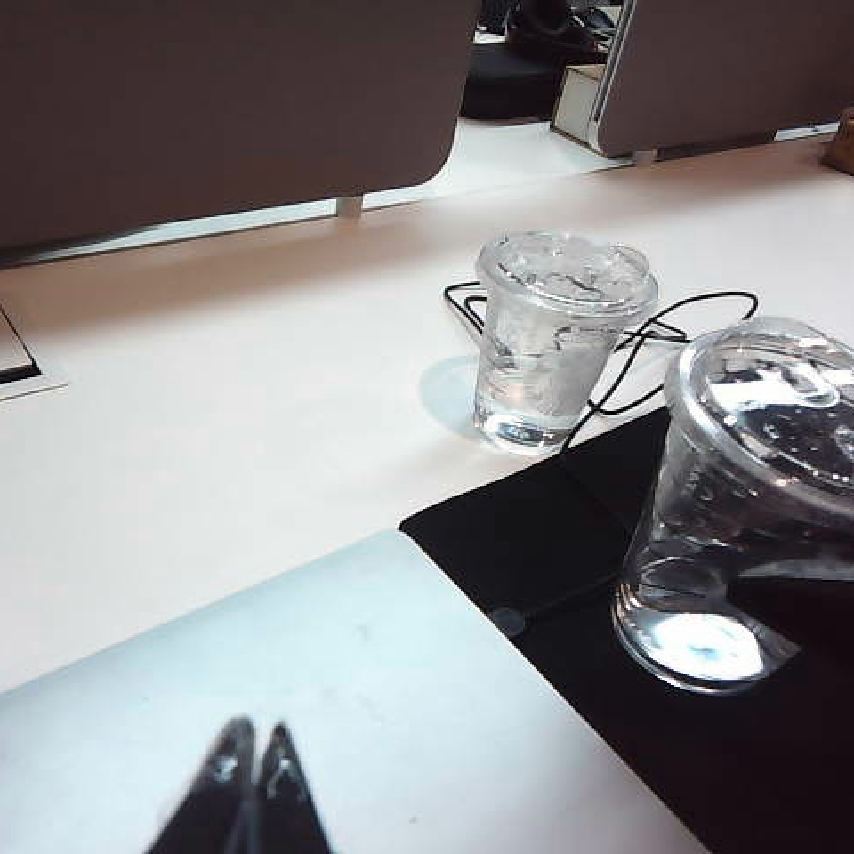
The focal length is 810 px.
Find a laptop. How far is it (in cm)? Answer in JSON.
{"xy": [340, 712], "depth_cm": 30.8}
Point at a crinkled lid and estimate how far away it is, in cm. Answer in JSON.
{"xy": [564, 271], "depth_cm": 43.5}
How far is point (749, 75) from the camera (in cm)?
89.6
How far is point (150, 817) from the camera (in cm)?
27.0
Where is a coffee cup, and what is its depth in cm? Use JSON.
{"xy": [762, 481], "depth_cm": 24.8}
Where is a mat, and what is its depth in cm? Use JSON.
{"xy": [821, 764], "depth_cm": 32.8}
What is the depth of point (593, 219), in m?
0.778
